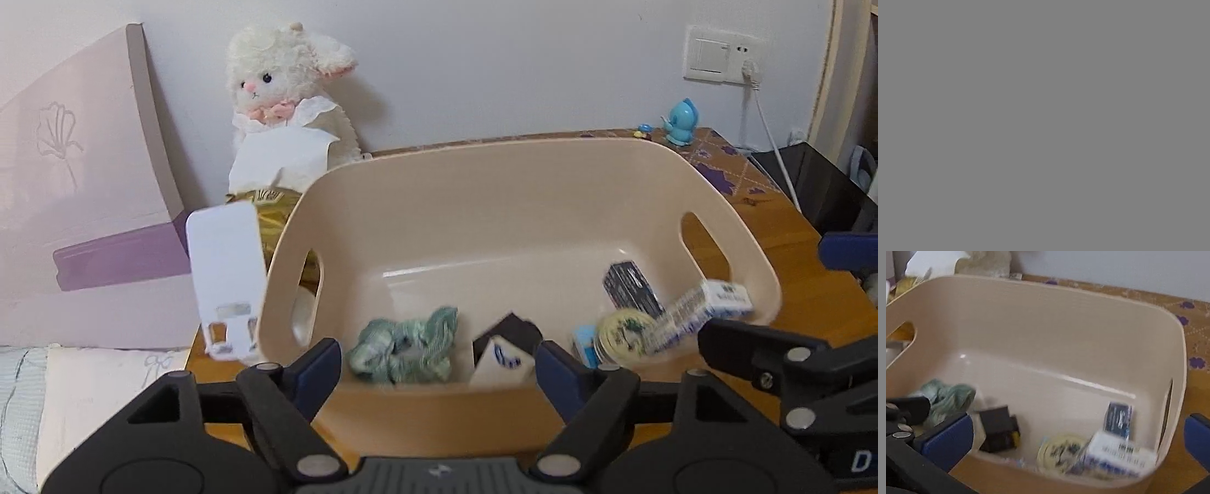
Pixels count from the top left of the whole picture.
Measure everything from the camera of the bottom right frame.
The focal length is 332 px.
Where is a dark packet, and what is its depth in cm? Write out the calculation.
Location: (1120, 417)
Endpoints: (1104, 417), (1131, 423)
Apparent size = sqrt((1131 - 1104)**2 + (423 - 417)**2) = 28 px
Actual size ~ 2.8 cm
Depth = focal length * actual size / apparent size = 332 * 2.8 / 28 = 33.2 cm
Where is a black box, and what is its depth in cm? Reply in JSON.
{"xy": [999, 427], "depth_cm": 30.1}
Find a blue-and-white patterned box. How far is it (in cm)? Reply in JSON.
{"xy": [1113, 456], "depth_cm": 20.1}
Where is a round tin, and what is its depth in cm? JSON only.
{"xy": [1056, 449], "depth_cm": 27.0}
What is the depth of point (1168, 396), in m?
0.29
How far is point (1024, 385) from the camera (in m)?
0.39
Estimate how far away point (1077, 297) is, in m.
0.34
